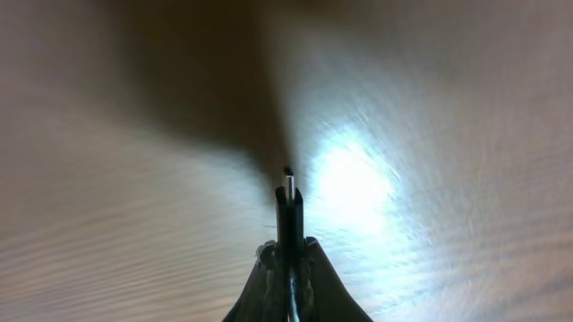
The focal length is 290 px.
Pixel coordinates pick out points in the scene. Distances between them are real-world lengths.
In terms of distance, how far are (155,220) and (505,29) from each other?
135 mm

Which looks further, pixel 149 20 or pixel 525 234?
pixel 525 234

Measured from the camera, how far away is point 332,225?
0.121 meters

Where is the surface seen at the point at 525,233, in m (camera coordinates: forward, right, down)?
(0.125, 0.105, 0.032)

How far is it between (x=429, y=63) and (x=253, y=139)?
59mm

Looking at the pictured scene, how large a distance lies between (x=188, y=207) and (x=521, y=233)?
0.465ft

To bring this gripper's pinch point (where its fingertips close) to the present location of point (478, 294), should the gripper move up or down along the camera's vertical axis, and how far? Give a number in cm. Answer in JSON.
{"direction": "down", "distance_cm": 3.6}

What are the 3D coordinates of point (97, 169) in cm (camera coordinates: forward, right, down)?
(10.4, -6.8, 0.4)

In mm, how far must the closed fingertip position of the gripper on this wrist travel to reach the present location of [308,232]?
30

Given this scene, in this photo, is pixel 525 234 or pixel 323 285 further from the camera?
pixel 525 234

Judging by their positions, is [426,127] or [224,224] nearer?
[426,127]

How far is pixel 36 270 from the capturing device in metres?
0.135

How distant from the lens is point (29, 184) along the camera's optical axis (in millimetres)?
108

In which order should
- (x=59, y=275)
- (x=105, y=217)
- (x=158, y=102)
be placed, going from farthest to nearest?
1. (x=59, y=275)
2. (x=105, y=217)
3. (x=158, y=102)

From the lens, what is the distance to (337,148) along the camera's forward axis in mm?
101

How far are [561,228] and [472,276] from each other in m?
0.043

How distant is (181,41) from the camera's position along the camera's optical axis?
81mm

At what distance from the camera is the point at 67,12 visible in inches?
3.03

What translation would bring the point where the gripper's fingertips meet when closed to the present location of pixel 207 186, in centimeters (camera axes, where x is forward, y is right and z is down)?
(1.4, -2.8, -2.5)

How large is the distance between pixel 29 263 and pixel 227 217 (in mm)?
98

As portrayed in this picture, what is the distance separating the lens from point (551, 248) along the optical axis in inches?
5.14

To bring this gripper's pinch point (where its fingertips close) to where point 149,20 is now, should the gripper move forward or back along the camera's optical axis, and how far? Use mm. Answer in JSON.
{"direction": "back", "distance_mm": 17}

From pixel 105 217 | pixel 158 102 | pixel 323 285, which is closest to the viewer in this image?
pixel 323 285

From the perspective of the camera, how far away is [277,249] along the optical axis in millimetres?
89

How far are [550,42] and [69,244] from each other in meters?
0.189

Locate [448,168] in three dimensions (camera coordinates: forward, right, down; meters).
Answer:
(0.106, 0.060, 0.003)

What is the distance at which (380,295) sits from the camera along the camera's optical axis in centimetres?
14.9
